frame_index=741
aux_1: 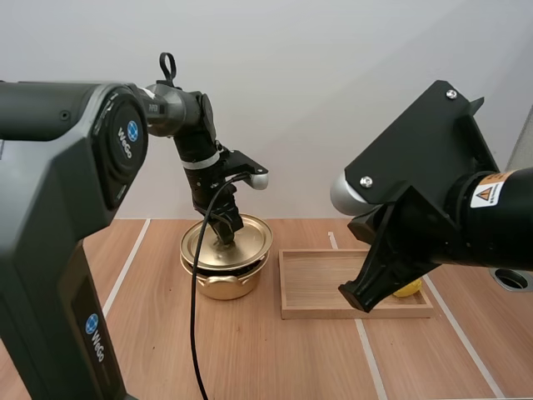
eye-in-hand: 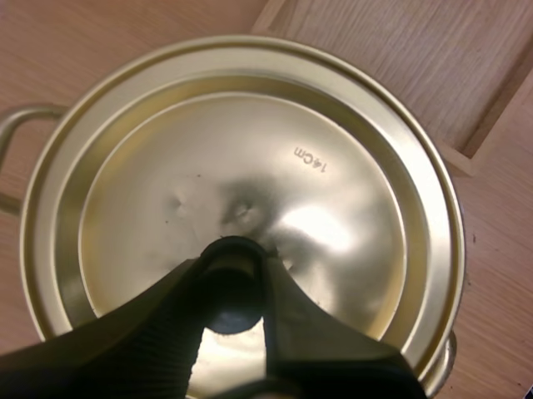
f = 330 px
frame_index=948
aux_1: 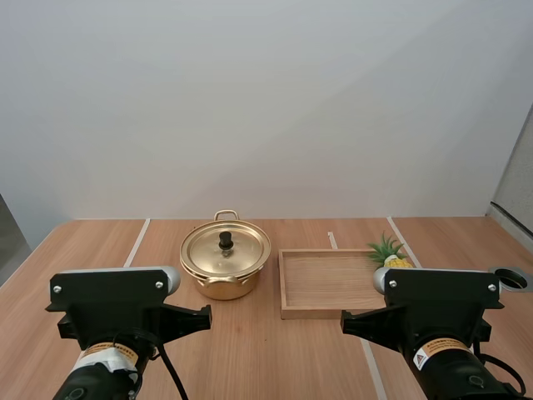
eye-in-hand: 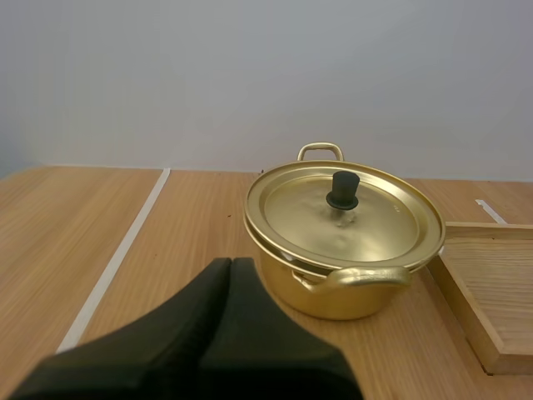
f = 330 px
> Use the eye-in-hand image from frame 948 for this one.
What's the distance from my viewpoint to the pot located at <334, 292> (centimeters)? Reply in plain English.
Estimated at 20.7 centimeters.
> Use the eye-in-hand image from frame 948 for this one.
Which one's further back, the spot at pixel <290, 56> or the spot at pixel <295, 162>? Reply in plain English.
The spot at pixel <290, 56> is further.
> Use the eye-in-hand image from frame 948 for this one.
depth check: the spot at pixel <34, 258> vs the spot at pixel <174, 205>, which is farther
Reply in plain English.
The more distant is the spot at pixel <174, 205>.
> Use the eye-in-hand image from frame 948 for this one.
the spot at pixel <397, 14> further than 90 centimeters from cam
no
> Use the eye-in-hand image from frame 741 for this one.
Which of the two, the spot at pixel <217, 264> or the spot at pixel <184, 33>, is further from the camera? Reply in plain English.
The spot at pixel <184, 33> is further away.
